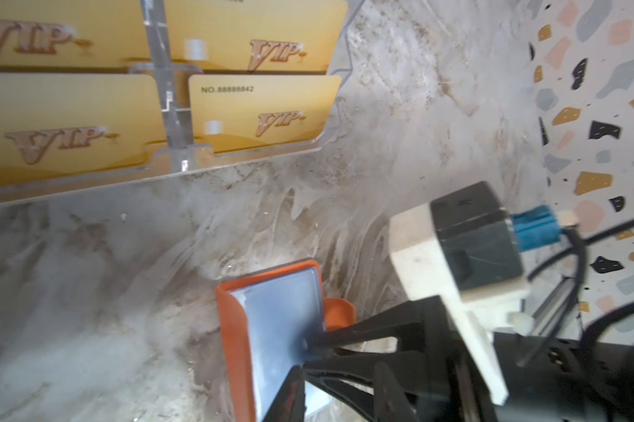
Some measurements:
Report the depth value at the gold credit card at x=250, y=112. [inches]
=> Its depth is about 5.7 inches.
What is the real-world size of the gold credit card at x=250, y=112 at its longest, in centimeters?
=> It measures roughly 8.3 centimeters.
